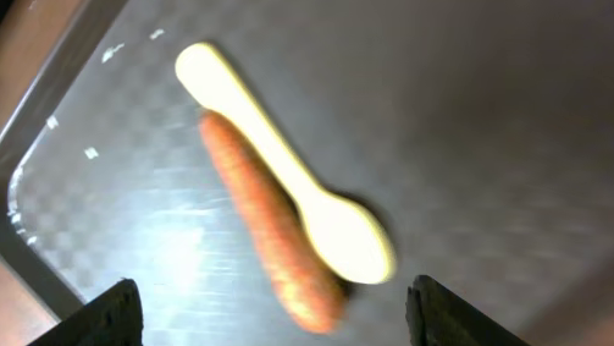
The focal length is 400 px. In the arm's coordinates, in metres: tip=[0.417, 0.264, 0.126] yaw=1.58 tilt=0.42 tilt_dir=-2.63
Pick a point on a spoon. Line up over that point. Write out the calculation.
Spoon: at (346, 231)
Where the gripper would land: (315, 217)
Gap right in the image ~ 0.017 m
Gap up in the image ~ -0.007 m
Image right, in the arm's axes = (cos(yaw), sin(yaw)) = (cos(1.58), sin(1.58)) = (-0.009, 1.000)
Image up, in the arm's axes = (-sin(yaw), cos(yaw)) = (-1.000, -0.009)
Move = gap right * image right + gap up * image up = 0.017 * (-0.009, 1.000) + (-0.007) * (-1.000, -0.009) = (0.007, 0.017) m
Goal = tip + move = (0.417, 0.264) + (0.007, 0.017) = (0.424, 0.281) m
Distance to move = sqrt(0.007**2 + 0.017**2) = 0.018 m
Lined up before moving (within 0.02 m)? 0.018 < 0.02, so yes
